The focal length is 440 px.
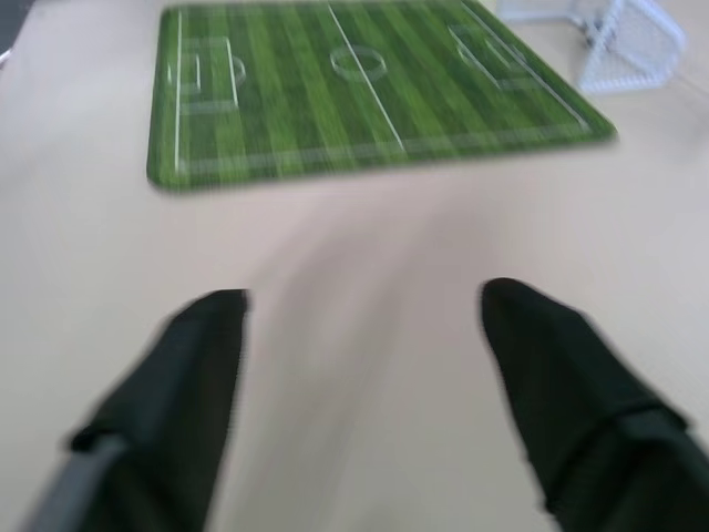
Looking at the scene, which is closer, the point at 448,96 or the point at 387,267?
the point at 387,267

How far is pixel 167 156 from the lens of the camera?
8.38 inches

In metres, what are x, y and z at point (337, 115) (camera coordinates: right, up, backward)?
(-0.006, 0.082, -0.238)

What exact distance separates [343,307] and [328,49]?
0.680ft

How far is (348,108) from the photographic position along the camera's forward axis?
0.244 metres

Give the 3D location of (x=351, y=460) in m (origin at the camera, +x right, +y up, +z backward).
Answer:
(0.001, -0.054, -0.120)

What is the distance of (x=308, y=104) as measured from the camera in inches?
9.60

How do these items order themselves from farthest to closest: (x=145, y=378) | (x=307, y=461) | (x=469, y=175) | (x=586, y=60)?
(x=586, y=60), (x=469, y=175), (x=307, y=461), (x=145, y=378)

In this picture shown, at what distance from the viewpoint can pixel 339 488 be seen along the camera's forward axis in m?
0.114

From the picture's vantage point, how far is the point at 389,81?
0.264m

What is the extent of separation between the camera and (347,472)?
11.7cm

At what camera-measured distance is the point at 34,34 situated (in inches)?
11.67

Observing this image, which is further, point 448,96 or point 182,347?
point 448,96

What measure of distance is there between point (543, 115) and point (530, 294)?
0.197 meters

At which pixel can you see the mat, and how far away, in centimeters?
(366, 89), 25.7 centimeters

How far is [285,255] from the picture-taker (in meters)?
0.173

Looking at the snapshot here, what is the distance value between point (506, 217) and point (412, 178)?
0.047 metres

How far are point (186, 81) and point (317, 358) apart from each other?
200 mm
